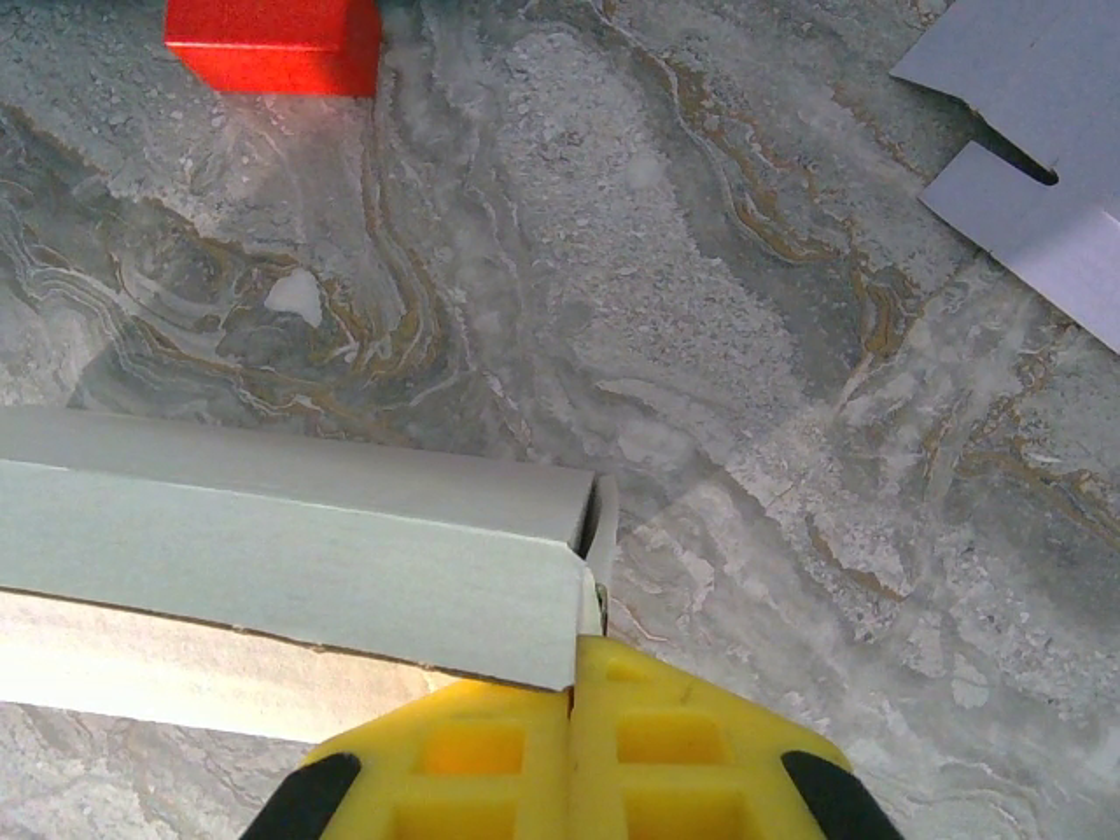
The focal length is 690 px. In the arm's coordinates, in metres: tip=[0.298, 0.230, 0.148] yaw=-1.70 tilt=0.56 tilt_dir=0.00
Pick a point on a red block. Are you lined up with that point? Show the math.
Red block: at (247, 44)
Where the gripper would land: (599, 572)
Error right in the image ≈ -0.106 m
Error up in the image ≈ 0.168 m
Image right, in the arm's axes = (cos(yaw), sin(yaw)) = (cos(-1.70), sin(-1.70)) = (-0.129, -0.992)
Image up, in the arm's axes = (-sin(yaw), cos(yaw)) = (0.992, -0.129)
Move = error right × image right + error up × image up = -0.106 × (-0.129, -0.992) + 0.168 × (0.992, -0.129) = (0.180, 0.083) m
Target = tip + move = (0.298, 0.230) + (0.180, 0.083) = (0.478, 0.313) m
Length of the move = √(0.180² + 0.083²) = 0.198 m
Lined up (within 0.02 m)? 0.198 ≥ 0.02, so no
